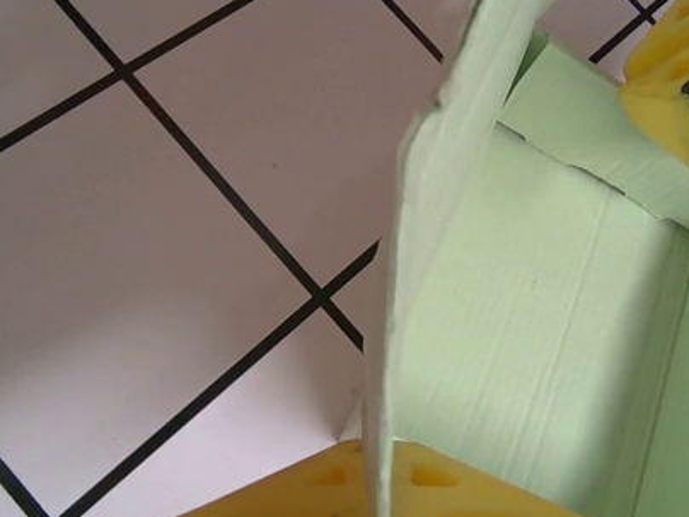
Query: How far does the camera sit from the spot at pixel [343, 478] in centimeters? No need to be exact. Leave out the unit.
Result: 8
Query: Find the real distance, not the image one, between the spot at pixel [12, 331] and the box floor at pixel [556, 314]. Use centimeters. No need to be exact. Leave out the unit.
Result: 17
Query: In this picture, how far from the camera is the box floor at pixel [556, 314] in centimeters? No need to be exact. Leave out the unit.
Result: 24
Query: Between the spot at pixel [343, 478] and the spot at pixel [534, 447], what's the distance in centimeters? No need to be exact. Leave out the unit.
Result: 16
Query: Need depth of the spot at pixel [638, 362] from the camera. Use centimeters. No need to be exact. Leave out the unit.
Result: 24
